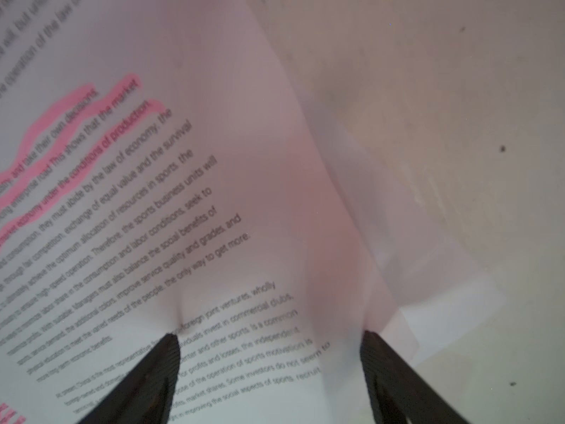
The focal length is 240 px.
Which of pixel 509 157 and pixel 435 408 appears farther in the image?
pixel 509 157

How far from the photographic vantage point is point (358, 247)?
9.7cm

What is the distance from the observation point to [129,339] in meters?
0.11

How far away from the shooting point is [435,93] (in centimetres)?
7.8

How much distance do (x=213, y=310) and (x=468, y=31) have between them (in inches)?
5.14

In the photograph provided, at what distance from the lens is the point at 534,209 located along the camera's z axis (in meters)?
0.09

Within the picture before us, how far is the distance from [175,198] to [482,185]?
11.1 centimetres

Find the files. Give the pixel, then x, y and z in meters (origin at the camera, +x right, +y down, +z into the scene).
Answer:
(161, 220), at (-0.048, 0.003, 0.091)

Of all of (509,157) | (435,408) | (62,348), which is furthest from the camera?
(62,348)

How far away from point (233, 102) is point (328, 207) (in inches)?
1.90

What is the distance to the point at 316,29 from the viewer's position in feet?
0.23

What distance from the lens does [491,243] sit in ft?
0.31

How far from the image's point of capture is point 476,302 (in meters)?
0.10

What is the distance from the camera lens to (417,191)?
0.292ft

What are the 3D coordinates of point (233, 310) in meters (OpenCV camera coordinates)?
(-0.023, 0.042, 0.108)

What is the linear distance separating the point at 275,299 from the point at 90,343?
94 mm

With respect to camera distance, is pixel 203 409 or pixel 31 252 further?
pixel 203 409

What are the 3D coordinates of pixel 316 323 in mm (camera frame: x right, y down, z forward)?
(15, 48, 110)
